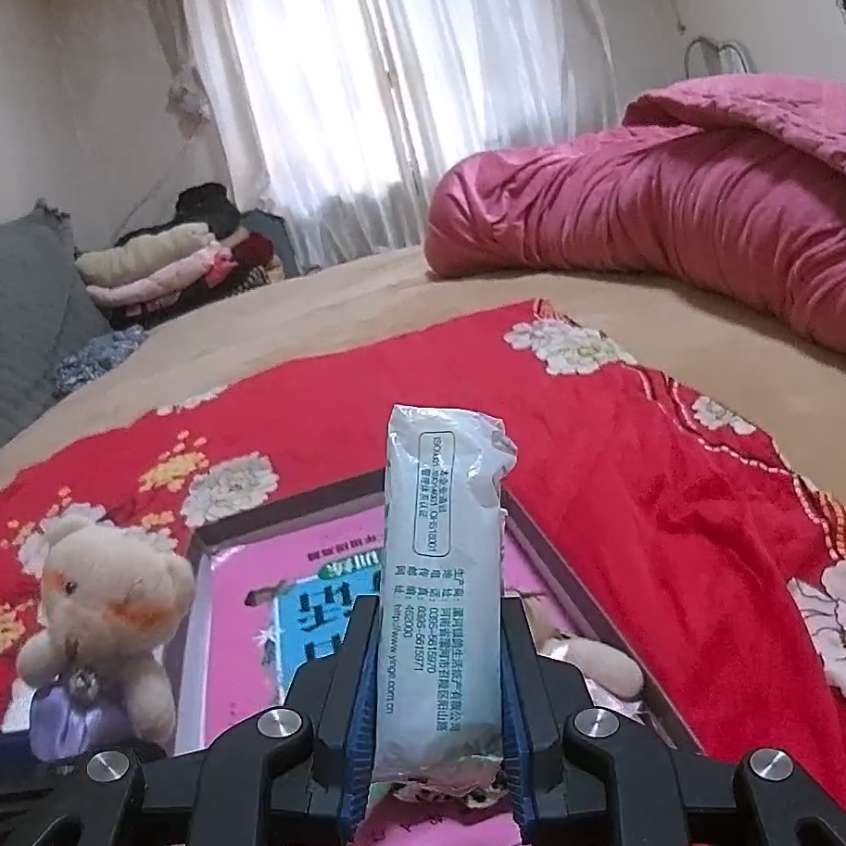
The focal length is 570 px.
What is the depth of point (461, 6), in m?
2.294
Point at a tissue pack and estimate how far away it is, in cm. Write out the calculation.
Position in the image: (443, 572)
Edges: (380, 604), (500, 611)
Span in the image = sqrt((500 - 380)**2 + (611 - 604)**2) = 120 px
Real span ~ 2.2 cm
Depth = focal length * real span / span in the image = 570 * 2.2 / 120 = 10.4 cm
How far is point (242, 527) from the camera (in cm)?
41.8
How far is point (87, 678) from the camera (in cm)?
15.8
